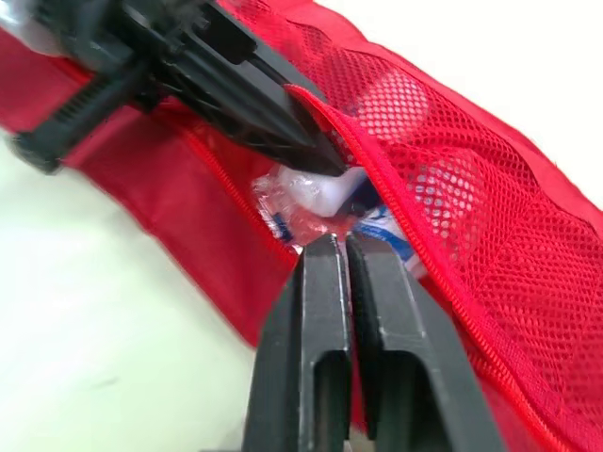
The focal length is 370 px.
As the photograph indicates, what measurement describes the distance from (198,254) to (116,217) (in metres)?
0.04

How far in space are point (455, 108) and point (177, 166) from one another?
12.0 cm

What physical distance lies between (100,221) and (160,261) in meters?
0.03

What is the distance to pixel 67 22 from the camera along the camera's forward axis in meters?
0.11

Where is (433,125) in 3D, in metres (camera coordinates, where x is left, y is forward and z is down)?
(-0.053, 0.149, -0.041)

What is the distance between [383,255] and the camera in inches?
3.04

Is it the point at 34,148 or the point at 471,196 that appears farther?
the point at 471,196

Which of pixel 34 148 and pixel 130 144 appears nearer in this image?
pixel 34 148

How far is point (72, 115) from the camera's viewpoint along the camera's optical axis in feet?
0.37

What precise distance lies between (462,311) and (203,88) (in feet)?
0.35

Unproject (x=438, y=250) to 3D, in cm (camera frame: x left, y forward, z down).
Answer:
(-4.4, 12.0, 0.8)

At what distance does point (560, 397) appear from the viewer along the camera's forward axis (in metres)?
0.12

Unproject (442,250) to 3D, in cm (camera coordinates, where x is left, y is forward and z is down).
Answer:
(-4.7, 12.3, 0.8)

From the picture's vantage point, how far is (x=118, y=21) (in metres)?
0.11

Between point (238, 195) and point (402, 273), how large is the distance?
0.09m

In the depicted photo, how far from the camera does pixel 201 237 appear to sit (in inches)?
5.58

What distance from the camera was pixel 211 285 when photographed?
0.14 metres

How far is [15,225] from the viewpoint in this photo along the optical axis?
0.442 ft

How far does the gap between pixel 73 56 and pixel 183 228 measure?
2.65 inches

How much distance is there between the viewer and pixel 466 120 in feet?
0.51

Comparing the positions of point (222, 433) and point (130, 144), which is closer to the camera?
point (222, 433)
